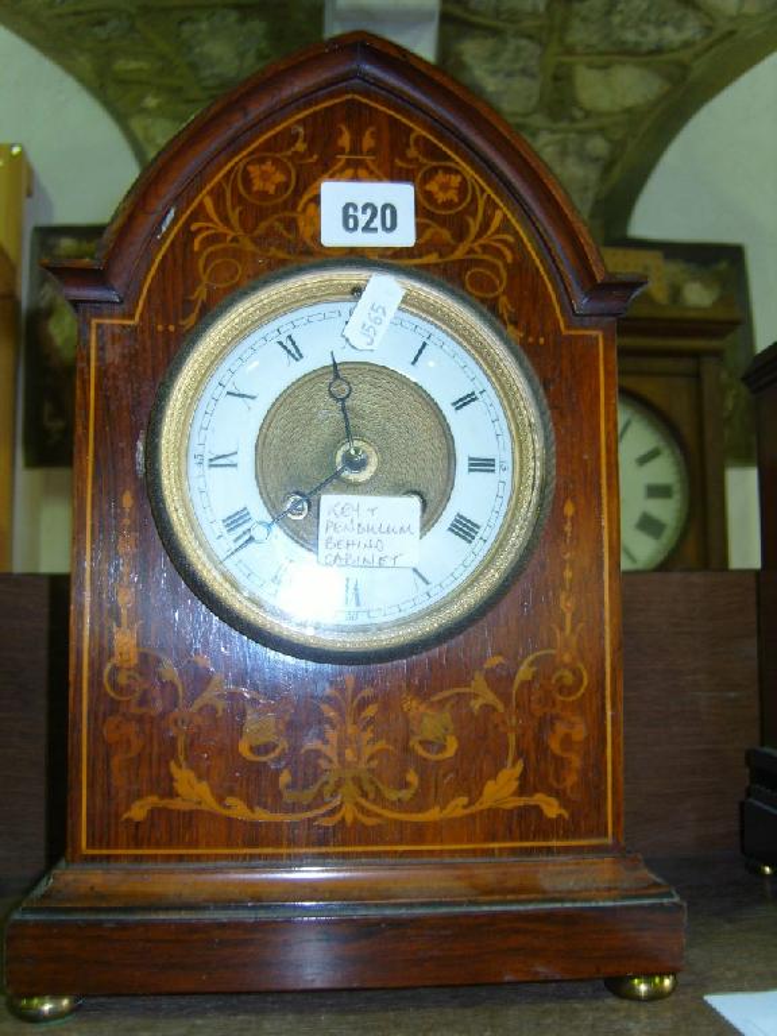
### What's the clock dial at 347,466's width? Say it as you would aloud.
One hundred forty-one millimetres

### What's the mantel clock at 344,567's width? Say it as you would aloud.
One hundred ninety-four millimetres

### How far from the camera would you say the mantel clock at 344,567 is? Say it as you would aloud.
Five hundred forty-two millimetres

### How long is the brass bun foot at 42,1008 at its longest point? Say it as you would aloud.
Twenty-three millimetres

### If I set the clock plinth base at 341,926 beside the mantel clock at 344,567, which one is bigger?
The mantel clock

